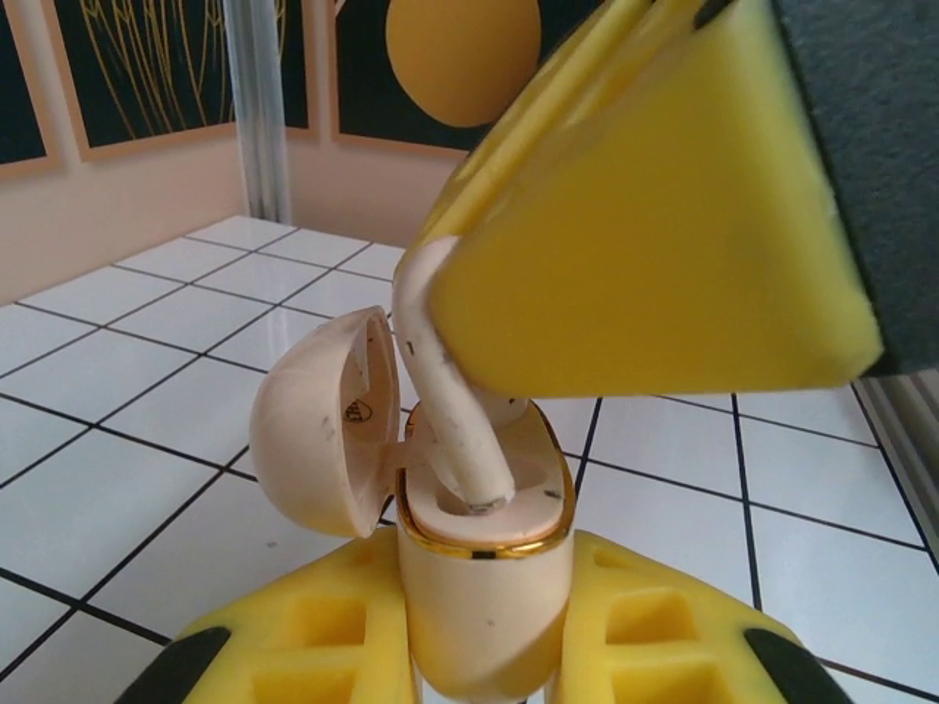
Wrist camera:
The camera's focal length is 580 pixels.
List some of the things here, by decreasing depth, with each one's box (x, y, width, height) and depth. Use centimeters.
- framed botanical picture: [329, 0, 273, 153], 65.5 cm
- framed botanical picture: [43, 0, 274, 160], 56.9 cm

